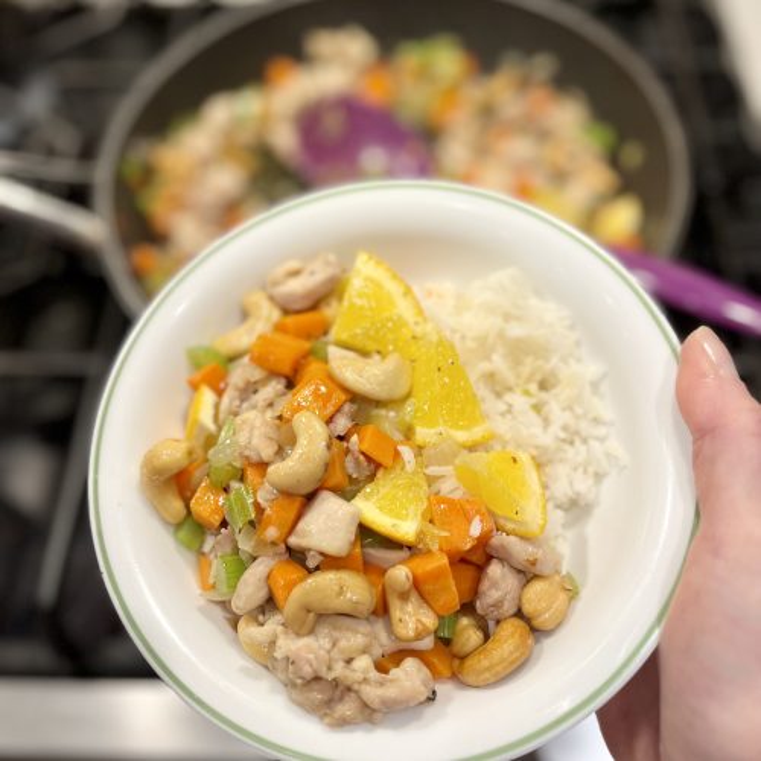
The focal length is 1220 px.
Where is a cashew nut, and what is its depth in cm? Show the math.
Location: (327, 598)
Edges: (283, 612), (372, 585)
Apparent size = sqrt((372 - 283)^2 + (612 - 585)^2) = 93 px
Actual size: about 2.5 cm
Depth = focal length * actual size / apparent size = 1220 * 2.5 / 93 = 32.8 cm
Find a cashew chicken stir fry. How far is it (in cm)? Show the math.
Location: (356, 499)
Edges: (251, 294), (461, 682)
Apparent size = sqrt((461 - 251)^2 + (682 - 294)^2) = 441 px
Actual size: about 12.8 cm
Depth = focal length * actual size / apparent size = 1220 * 12.8 / 441 = 35.4 cm
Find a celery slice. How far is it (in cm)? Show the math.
Location: (239, 506)
Edges: (236, 531), (242, 484)
Apparent size = sqrt((242 - 236)^2 + (531 - 484)^2) = 47 px
Actual size: about 1.4 cm
Depth = focal length * actual size / apparent size = 1220 * 1.4 / 47 = 36.3 cm
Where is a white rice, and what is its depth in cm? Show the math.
Location: (530, 382)
Edges: (475, 282), (594, 501)
Apparent size = sqrt((594 - 475)^2 + (501 - 282)^2) = 249 px
Actual size: about 7.8 cm
Depth = focal length * actual size / apparent size = 1220 * 7.8 / 249 = 38.2 cm
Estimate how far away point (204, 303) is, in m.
0.389
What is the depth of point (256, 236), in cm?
39.6
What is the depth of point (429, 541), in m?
0.344
